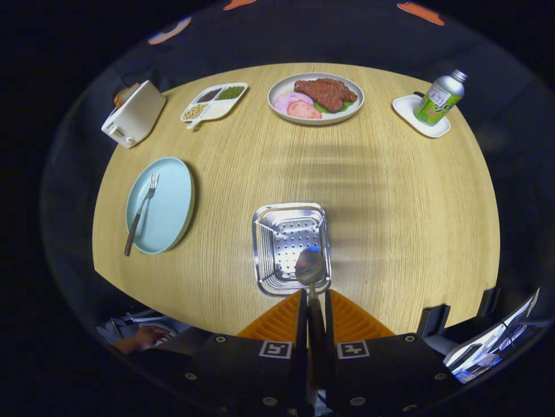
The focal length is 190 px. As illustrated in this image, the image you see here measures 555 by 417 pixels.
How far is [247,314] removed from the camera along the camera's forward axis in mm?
270

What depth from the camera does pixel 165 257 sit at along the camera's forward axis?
32.7 centimetres

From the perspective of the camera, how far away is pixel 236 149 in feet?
1.135

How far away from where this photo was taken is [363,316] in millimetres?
87

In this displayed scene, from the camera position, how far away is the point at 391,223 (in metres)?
0.253

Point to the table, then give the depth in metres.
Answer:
[376,191], 0.271 metres

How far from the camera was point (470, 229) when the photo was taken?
8.38 inches

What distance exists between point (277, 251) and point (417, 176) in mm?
278

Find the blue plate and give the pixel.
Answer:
(170, 208)

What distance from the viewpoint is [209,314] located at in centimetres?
28.3

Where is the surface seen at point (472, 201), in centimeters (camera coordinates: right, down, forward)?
(37.8, -2.2, 22.4)

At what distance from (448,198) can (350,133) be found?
0.767 feet

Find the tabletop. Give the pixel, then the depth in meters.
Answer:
(394, 208), 0.258 meters

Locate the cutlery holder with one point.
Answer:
(289,246)

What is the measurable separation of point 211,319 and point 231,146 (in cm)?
37.6

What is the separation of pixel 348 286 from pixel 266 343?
219 mm

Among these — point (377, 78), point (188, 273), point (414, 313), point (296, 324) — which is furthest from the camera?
point (377, 78)

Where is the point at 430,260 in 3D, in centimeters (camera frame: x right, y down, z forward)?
(24.3, 9.8, 22.1)

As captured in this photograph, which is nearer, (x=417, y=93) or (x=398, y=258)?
(x=398, y=258)

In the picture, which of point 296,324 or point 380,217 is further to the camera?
point 380,217

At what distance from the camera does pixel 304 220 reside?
0.869ft
